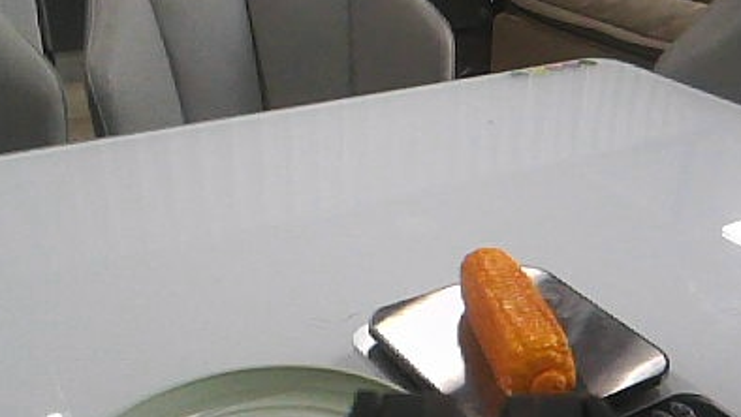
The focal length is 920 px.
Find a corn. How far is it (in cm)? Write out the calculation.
Pixel: (512, 322)
Edges: (477, 342), (548, 307)
Size in the image = sqrt((548 - 477)^2 + (342 - 307)^2) = 79 px
True size: about 4.4 cm
Distance from the camera = focal length * true size / size in the image = 920 * 4.4 / 79 = 51.2 cm
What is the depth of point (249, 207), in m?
0.788
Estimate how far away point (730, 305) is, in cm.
67.4
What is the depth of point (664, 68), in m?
1.212
